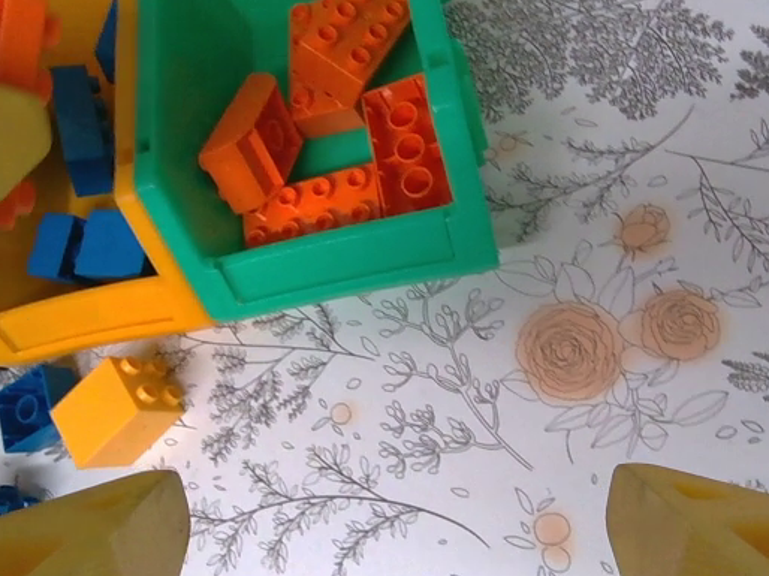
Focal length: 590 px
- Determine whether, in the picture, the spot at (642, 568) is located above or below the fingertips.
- Below.
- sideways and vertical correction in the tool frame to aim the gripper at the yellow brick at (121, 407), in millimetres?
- Left by 115 millimetres, then down by 85 millimetres.
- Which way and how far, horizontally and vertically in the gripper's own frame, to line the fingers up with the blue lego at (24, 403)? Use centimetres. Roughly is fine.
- Left by 18 centimetres, then down by 11 centimetres.
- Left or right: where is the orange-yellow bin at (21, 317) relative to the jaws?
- Left.
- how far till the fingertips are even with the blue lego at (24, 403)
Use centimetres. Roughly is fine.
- About 16 centimetres.
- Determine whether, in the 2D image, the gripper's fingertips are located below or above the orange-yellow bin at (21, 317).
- Below.
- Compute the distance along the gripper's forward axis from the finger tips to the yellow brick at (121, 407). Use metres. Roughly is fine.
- About 0.13 metres.
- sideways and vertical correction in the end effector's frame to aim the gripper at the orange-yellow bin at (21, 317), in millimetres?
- Left by 165 millimetres, then down by 57 millimetres.
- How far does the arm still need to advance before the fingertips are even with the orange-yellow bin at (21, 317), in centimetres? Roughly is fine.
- About 16 centimetres.
